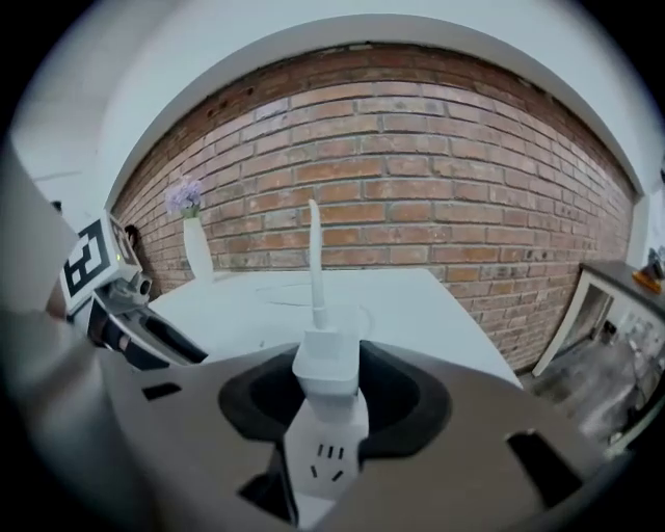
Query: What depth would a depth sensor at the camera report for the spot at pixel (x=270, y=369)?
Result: about 2.5 inches
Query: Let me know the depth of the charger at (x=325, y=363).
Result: about 3.1 inches
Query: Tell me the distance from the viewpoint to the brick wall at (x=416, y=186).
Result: about 13.9 inches
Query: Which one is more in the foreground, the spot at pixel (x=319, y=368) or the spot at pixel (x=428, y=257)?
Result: the spot at pixel (x=319, y=368)
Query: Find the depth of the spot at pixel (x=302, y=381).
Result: about 2.9 inches
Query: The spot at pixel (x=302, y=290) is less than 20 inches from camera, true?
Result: yes
